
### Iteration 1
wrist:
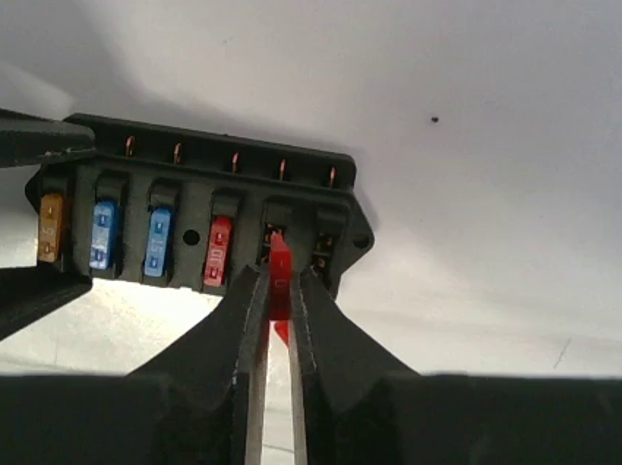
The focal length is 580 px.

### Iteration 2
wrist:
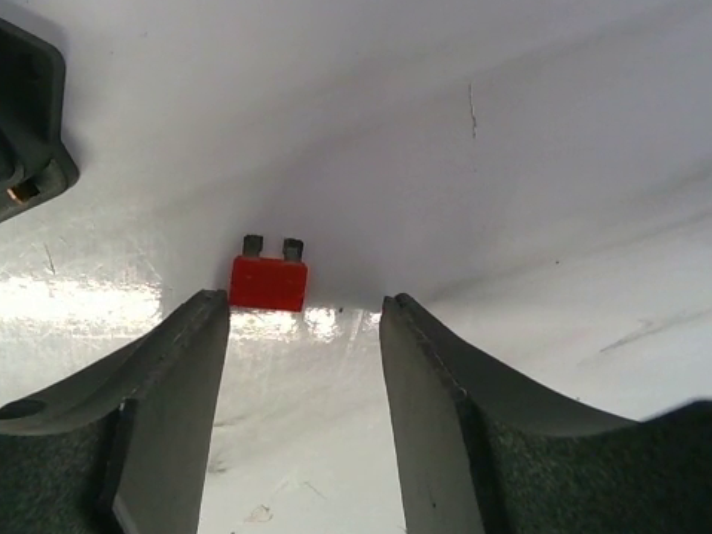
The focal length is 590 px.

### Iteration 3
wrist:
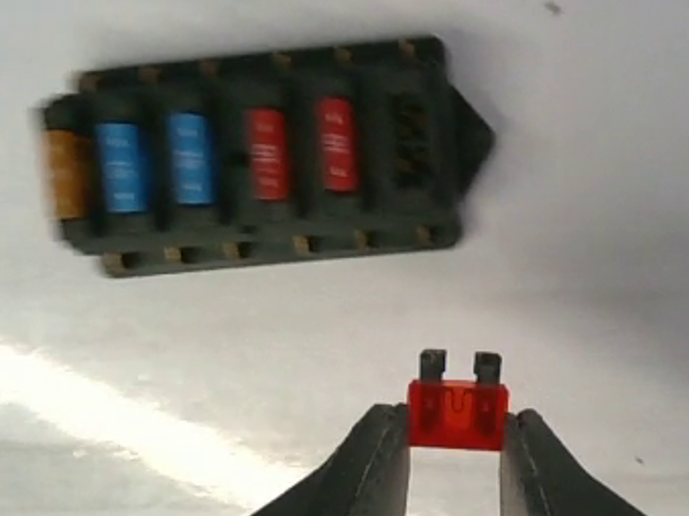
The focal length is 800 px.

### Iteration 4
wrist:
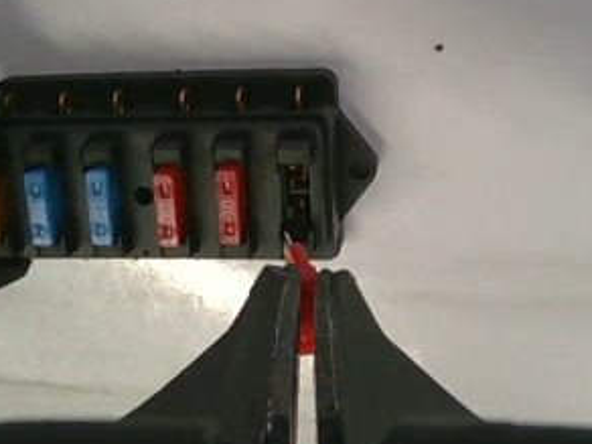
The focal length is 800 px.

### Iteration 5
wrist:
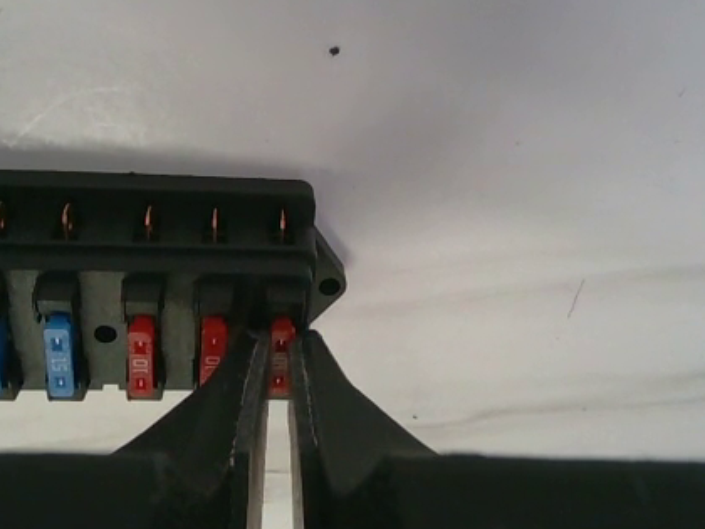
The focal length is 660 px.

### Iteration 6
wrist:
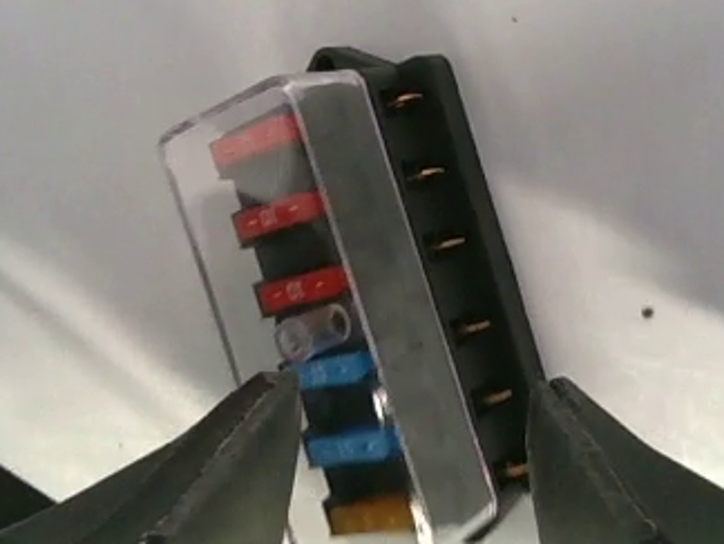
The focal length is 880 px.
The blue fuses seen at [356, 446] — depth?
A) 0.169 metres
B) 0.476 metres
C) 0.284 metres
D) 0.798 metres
A)
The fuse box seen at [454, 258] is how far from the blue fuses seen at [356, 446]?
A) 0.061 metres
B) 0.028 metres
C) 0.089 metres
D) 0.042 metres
D)
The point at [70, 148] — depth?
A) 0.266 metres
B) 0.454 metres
A)
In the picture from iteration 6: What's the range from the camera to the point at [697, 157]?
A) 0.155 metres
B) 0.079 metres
A)
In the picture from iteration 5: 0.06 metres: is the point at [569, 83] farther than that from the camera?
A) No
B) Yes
B)
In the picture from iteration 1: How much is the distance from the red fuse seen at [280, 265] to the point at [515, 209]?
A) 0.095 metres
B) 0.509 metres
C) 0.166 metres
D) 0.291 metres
A)
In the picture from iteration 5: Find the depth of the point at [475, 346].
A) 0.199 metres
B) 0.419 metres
A)
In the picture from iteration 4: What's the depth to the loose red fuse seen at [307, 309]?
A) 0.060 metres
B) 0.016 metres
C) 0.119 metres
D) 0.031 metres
C)
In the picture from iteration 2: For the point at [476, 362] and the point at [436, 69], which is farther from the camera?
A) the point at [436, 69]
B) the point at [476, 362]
A)
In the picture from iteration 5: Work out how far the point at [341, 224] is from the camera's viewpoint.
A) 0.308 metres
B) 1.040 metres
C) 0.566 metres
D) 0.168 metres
D)
